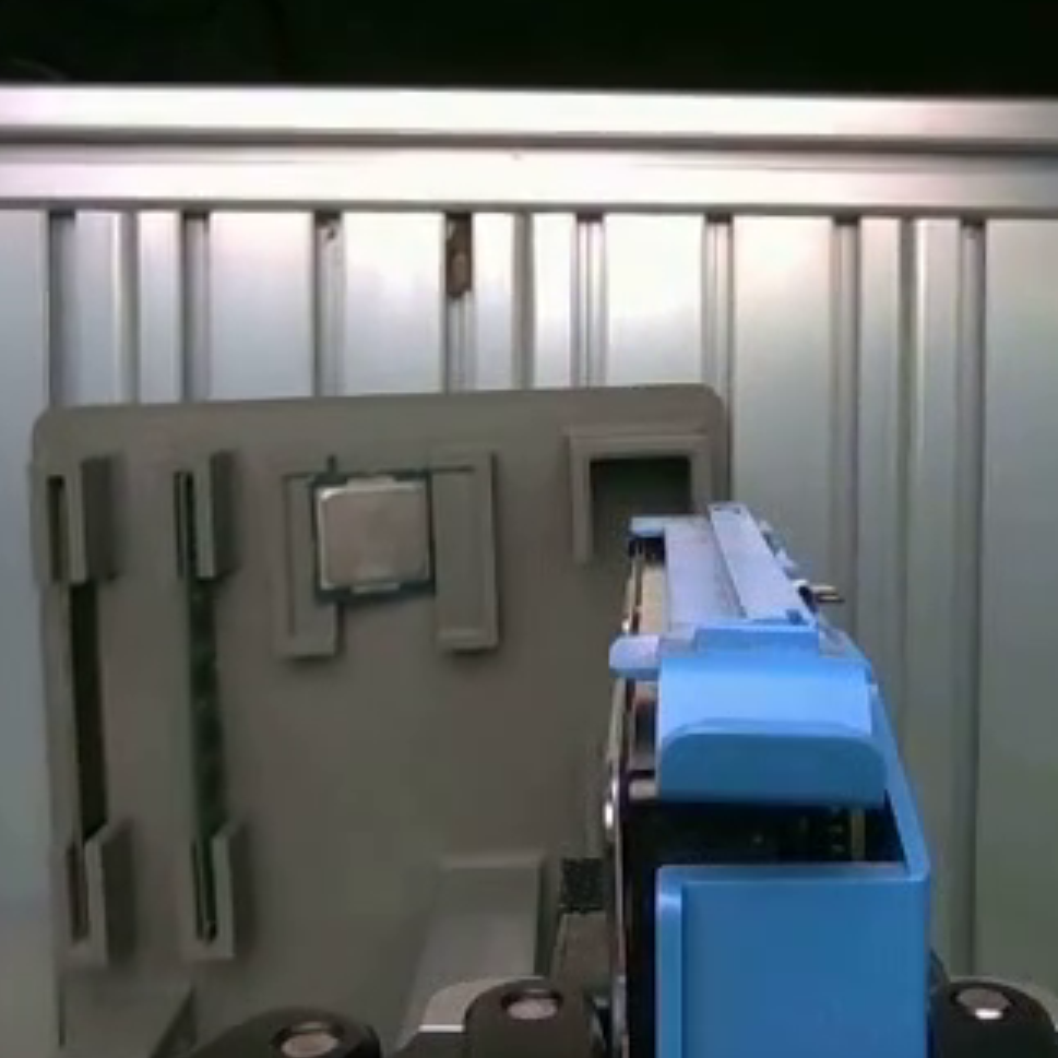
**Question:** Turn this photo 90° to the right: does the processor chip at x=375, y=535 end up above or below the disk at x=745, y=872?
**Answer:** above

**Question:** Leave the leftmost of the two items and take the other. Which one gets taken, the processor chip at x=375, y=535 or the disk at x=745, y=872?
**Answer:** the disk

